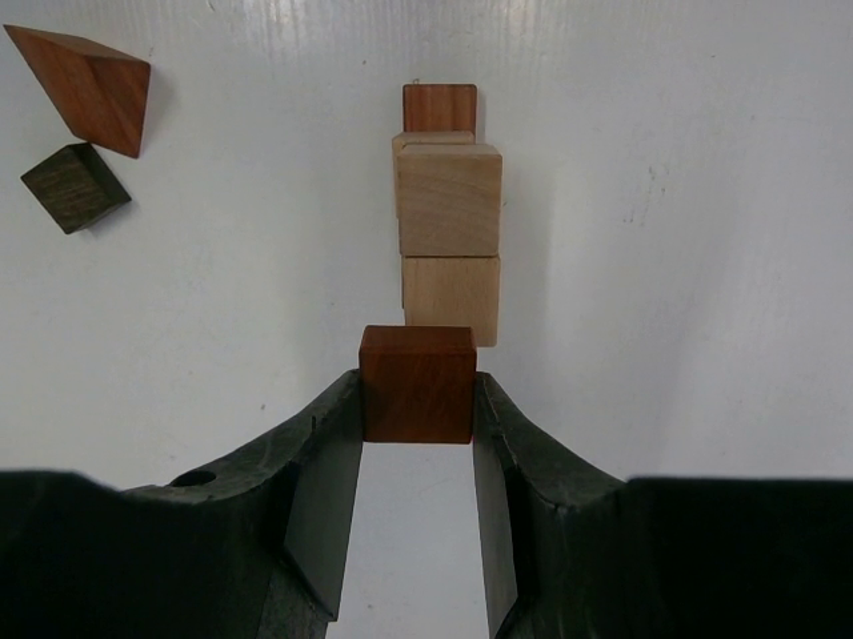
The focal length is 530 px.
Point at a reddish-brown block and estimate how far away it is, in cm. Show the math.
Location: (416, 384)
Edge pixels: (417, 326), (417, 442)
Apparent size = 442 - 326 = 116 px
True size ≈ 3.1 cm
Distance from the camera = focal length * true size / apparent size = 530 * 3.1 / 116 = 14.2 cm
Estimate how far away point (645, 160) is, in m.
0.229
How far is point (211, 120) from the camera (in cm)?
22.8
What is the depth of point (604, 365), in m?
0.270
